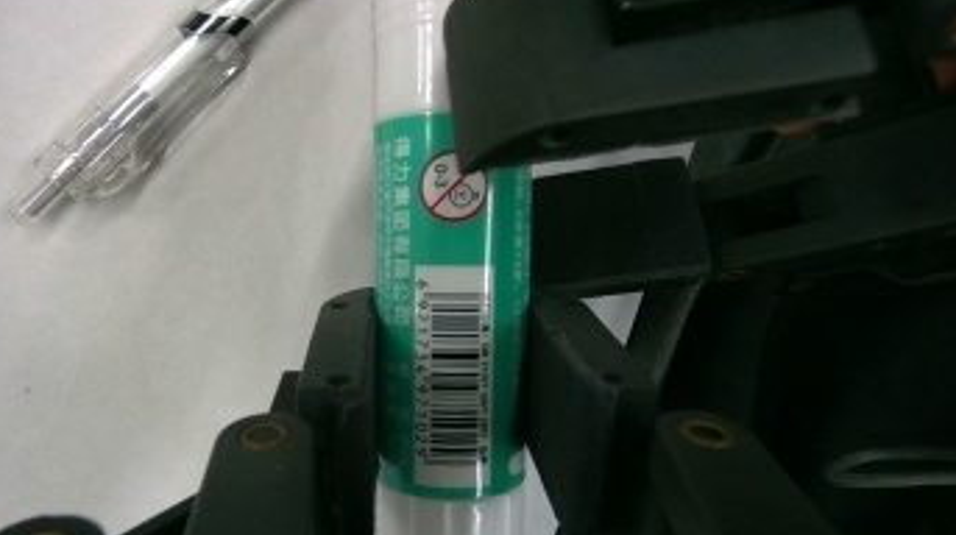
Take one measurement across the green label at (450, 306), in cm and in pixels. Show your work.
True size ≈ 1.9 cm
Edges: (380, 306), (525, 306)
Apparent size = 525 - 380 = 145 px
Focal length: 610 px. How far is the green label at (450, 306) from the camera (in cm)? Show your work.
Depth = focal length × true size / apparent size = 610 × 1.9 / 145 = 8.0 cm
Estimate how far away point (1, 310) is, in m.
0.134
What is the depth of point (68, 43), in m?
0.135
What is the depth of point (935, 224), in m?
0.100
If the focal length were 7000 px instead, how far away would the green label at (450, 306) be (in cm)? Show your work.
Depth = focal length × true size / apparent size = 7000 × 1.9 / 145 = 91.7 cm
